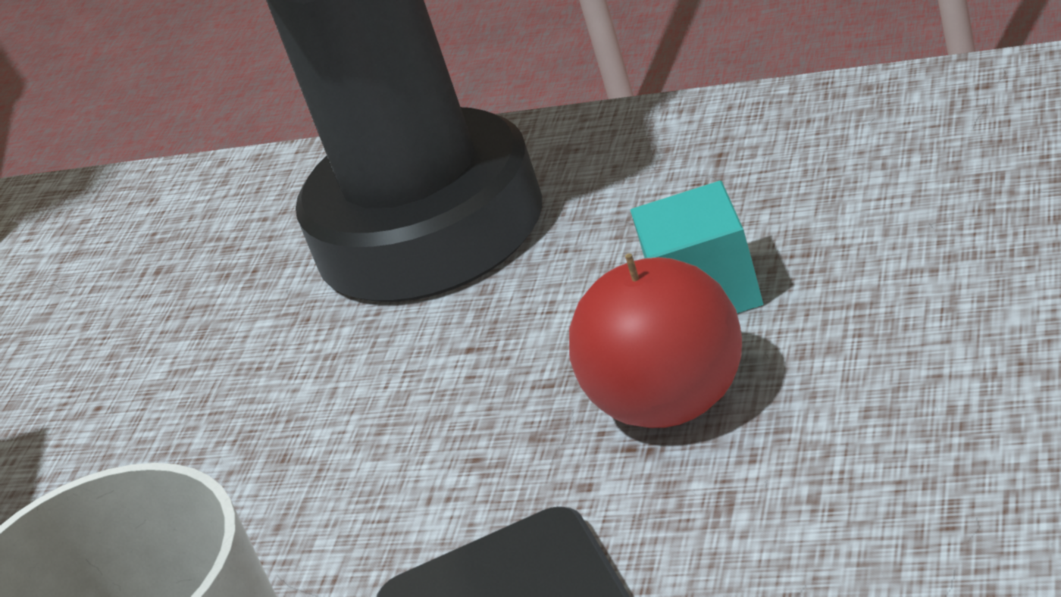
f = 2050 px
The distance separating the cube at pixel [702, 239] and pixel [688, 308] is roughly 6.0 cm.
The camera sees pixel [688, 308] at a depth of 69.3 cm.
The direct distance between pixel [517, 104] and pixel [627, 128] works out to 152.2 cm.
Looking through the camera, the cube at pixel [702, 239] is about 74.7 cm away.
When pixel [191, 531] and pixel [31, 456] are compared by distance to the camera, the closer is pixel [191, 531].
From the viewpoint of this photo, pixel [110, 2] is 299.8 cm away.
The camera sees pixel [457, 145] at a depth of 83.2 cm.
